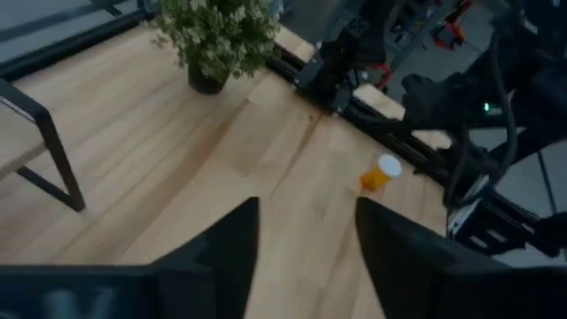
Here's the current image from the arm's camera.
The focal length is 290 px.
Q1. Tell me the sideways offset of the white cap relative to the end effector.
A1. Right 170 millimeters.

Q2. How much distance separates the camera from the white cap?
A2. Around 507 millimeters.

